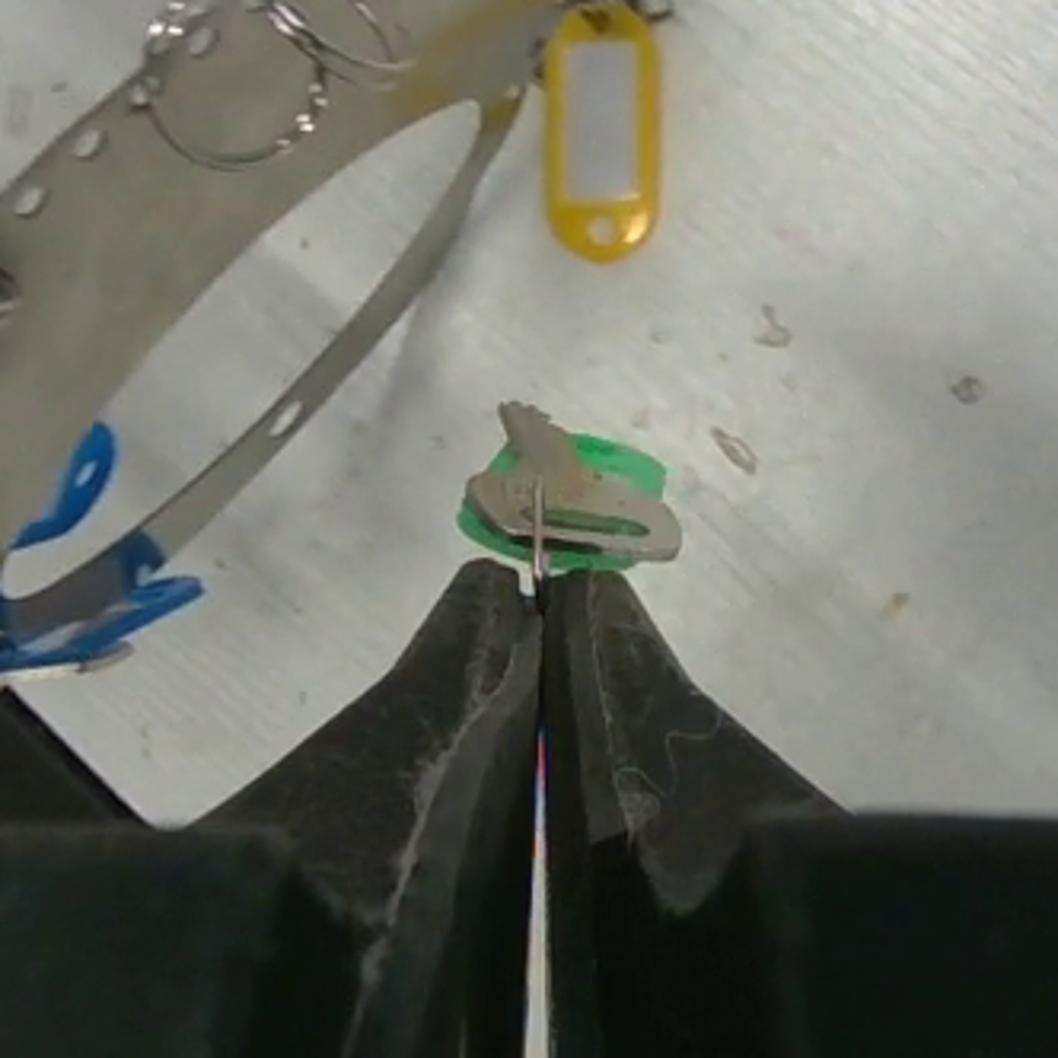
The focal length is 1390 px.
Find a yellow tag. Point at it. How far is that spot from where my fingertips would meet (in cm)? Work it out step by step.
Where the fingertips would meet: at (538, 591), depth ≈ 14.9 cm
Yellow tag: at (600, 71), depth ≈ 26.7 cm
Forward = object depth − fingertip depth = 26.7 − 14.9 = 11.8 cm
Right of the fingertips ≈ 1.0 cm
Down from the fingertips ≈ -8.5 cm
Total distance = √(forward² + right² + down²) = √(11.8² + 1.0² + (-8.5)²) = 14.6 cm
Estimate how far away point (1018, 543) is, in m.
0.256
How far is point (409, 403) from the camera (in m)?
0.286
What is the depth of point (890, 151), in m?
0.254
